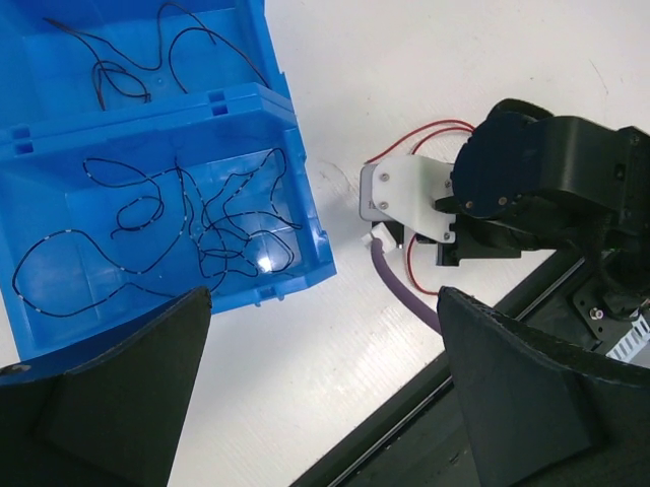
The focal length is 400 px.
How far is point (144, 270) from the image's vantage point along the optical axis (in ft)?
1.24

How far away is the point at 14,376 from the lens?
70 mm

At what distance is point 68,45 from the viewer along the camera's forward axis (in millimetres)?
373

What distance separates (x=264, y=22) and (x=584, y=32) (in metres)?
0.40

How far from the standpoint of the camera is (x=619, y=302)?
47.5 cm

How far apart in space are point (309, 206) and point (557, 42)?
0.39 m

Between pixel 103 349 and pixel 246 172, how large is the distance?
0.33 metres

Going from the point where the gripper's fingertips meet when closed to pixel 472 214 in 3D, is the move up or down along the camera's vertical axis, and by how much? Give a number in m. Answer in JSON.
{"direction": "up", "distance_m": 0.036}

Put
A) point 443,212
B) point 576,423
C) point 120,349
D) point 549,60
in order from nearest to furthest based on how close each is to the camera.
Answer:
point 576,423
point 120,349
point 443,212
point 549,60

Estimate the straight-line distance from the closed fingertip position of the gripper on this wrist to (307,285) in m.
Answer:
0.16

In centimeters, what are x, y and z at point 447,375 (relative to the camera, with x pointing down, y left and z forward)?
(14.0, -13.2, 44.0)

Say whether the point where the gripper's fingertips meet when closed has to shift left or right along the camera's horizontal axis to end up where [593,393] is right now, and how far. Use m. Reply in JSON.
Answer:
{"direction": "right", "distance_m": 0.043}

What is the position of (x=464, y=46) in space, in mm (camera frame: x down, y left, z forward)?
(-236, -158, 457)

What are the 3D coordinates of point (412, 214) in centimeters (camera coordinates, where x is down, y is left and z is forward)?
(-2.4, -5.8, 27.5)

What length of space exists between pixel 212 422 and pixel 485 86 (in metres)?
0.47

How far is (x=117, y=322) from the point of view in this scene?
1.142 feet

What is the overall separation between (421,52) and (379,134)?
0.11 metres

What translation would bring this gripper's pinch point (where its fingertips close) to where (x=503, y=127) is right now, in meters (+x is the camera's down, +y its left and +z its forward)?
(-0.079, -0.090, 0.050)

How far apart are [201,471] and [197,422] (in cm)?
4.8

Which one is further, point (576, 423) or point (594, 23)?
point (594, 23)

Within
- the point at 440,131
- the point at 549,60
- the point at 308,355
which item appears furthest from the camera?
the point at 549,60

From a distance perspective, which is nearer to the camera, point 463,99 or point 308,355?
point 308,355

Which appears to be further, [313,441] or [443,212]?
[313,441]

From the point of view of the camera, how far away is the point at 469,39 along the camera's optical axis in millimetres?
459

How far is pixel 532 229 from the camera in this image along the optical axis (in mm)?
212

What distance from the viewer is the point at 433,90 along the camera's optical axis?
1.468 ft

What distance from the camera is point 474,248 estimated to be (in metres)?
0.31
